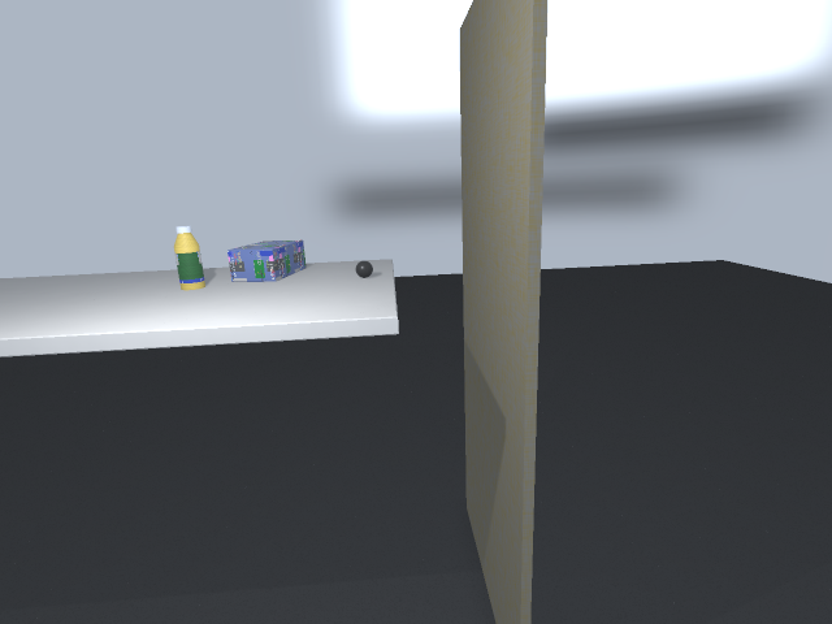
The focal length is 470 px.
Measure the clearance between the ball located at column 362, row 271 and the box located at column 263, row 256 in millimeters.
about 181 mm

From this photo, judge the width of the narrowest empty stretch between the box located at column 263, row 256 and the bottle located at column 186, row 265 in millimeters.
about 59 mm

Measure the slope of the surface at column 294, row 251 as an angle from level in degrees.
about 89 degrees

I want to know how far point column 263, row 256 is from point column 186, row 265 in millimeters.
about 160 mm

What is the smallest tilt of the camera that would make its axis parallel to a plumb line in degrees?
about 75 degrees

